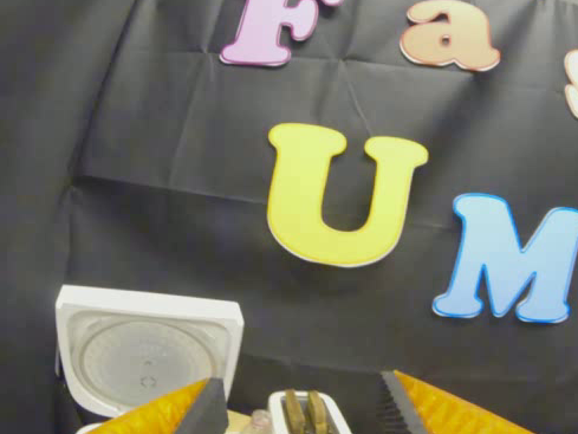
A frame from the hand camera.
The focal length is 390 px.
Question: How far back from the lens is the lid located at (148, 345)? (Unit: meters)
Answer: 0.473 m or so.

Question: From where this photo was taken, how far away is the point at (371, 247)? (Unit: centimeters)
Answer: Looks like 81.1 cm.

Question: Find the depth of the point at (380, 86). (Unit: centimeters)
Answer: Somewhere near 84.6 cm.

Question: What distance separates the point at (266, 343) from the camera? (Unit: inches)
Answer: It's roughly 34.2 in from the lens.

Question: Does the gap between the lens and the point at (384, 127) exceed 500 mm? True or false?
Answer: true

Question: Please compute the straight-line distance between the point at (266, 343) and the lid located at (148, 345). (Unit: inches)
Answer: It's about 17.5 in.

